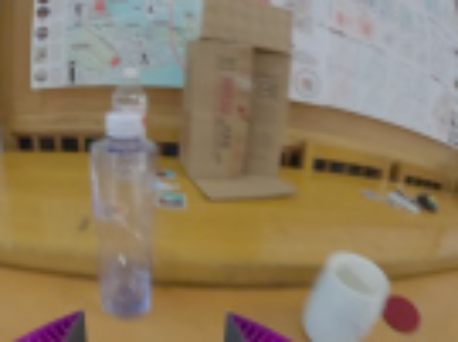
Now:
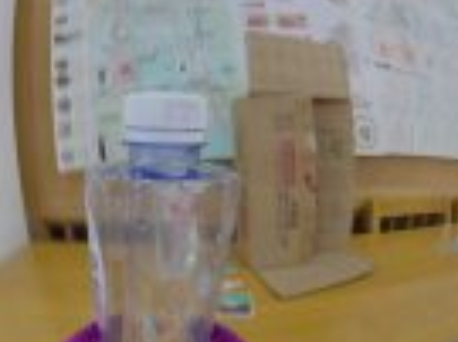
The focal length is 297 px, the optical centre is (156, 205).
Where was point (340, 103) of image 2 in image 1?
[281, 55]
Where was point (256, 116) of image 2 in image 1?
[203, 56]
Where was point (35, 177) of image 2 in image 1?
[9, 95]
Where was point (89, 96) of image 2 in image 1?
[65, 27]
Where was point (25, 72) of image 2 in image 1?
[9, 4]
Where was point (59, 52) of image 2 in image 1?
out of view
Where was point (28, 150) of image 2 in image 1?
[5, 72]
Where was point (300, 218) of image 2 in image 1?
[232, 141]
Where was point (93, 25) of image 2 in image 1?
out of view
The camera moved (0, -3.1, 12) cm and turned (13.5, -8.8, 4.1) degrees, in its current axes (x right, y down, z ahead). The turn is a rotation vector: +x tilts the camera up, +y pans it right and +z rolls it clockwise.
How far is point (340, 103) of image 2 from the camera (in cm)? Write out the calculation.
Match in image 1: (281, 55)
Lens distortion: too large to triangulate
Estimated depth: about 44.2 cm
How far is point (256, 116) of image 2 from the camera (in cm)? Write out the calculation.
Match in image 1: (203, 56)
Lens distortion: too large to triangulate
Estimated depth: about 43.6 cm
